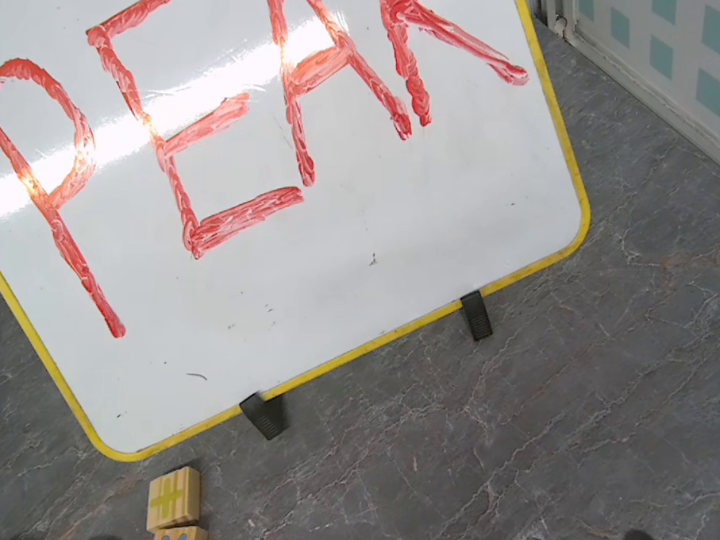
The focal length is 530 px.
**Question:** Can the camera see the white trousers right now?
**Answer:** no

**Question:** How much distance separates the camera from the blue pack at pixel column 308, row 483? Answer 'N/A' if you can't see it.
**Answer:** N/A

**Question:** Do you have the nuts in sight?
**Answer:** no

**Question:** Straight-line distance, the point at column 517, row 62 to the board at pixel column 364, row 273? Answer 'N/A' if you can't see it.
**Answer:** 15 cm

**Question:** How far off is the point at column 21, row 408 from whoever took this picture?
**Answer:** 47 cm

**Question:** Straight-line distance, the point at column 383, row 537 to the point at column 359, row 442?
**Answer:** 6 cm

